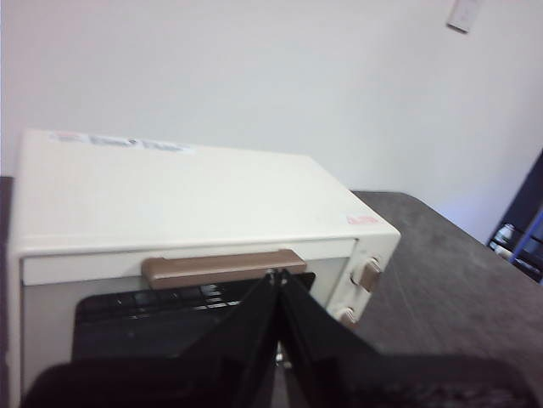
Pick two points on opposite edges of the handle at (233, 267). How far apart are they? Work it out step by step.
Physical span ≈ 13.3 cm
Edge pixels: (142, 274), (305, 263)
Span in pixels = sqrt((305 - 142)^2 + (274 - 263)^2) = 163 px
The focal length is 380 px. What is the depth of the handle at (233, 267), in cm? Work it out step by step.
Distance = focal length * physical span / span in pixels = 380 * 13.3 / 163 = 31.0 cm
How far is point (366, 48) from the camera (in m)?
0.84
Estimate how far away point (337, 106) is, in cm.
88.5
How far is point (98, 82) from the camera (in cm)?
64.6
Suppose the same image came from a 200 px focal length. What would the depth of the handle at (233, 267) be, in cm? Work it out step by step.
Distance = focal length * physical span / span in pixels = 200 * 13.3 / 163 = 16.3 cm
